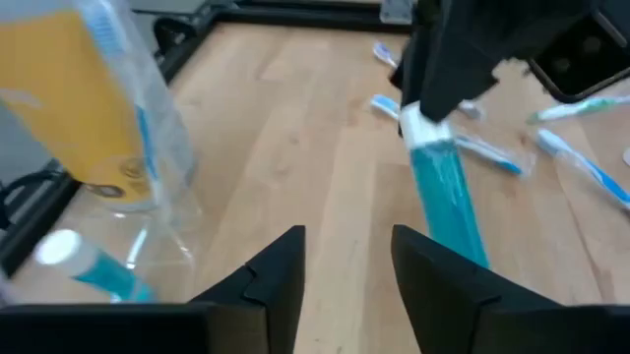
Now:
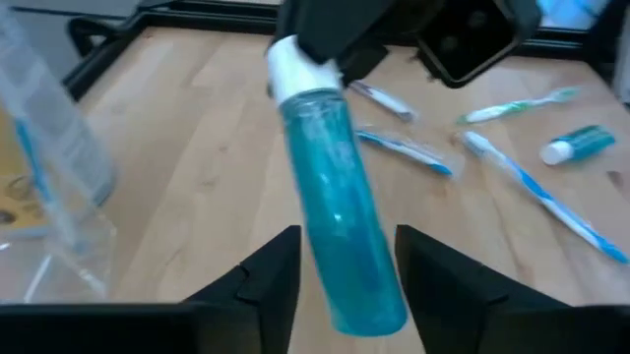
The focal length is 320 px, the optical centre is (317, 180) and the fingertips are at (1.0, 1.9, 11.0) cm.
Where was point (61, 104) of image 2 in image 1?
[163, 96]
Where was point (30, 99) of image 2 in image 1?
[146, 90]
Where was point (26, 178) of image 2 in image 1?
[137, 159]
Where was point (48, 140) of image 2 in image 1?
[156, 126]
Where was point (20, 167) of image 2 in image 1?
[134, 149]
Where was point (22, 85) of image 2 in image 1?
[142, 77]
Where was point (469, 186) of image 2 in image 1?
[541, 186]
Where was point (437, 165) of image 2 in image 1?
[506, 163]
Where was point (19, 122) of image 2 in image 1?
[140, 109]
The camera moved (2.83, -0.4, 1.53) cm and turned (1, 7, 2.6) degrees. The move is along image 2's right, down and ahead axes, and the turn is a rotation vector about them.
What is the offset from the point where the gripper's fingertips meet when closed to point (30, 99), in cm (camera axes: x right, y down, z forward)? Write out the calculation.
Match in image 1: (146, 90)
Lens distortion: small
Corrected for the turn = (146, 90) rotated by (-1, -7, -2.6) degrees = (89, 99)
Shift in x = 89 - 30 = 59 px
Pixels from centre = 89 - 317 = -228 px
Depth = (focal length * move right - pixels from centre * move ahead) / shift = (320 * 2.83 - (-228) * 1.53) / 59 = (905.6 - (-348.84)) / 59 = 1254.44 / 59 = 21.3 cm
Right of the camera: about -19.4 cm
Down from the camera: about -5.5 cm
Offset = (right, down, depth) - fingertips = (-19.4, -5.5, 21.3) - (1.0, 1.9, 11.0) = (-20.4, -7.4, 10.3) cm
Is that point where the fingertips would close? no
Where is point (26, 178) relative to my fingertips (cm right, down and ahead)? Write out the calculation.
Match in image 1: (137, 159)
Lens distortion: small
Corrected for the turn = (137, 159) rotated by (-1, -7, -2.6) degrees = (81, 173)
Shift in x = 81 - 26 = 55 px
Pixels from centre = 81 - 317 = -236 px
Depth = (focal length * move right - pixels from centre * move ahead) / shift = (320 * 2.83 - (-236) * 1.53) / 55 = (905.6 - (-361.08)) / 55 = 1266.68 / 55 = 23.0 cm
Right of the camera: about -21.3 cm
Down from the camera: about -0.1 cm
Offset = (right, down, depth) - fingertips = (-21.3, -0.1, 23.0) - (1.0, 1.9, 11.0) = (-22.3, -2.0, 12.0) cm
Is that point where the fingertips would close? no
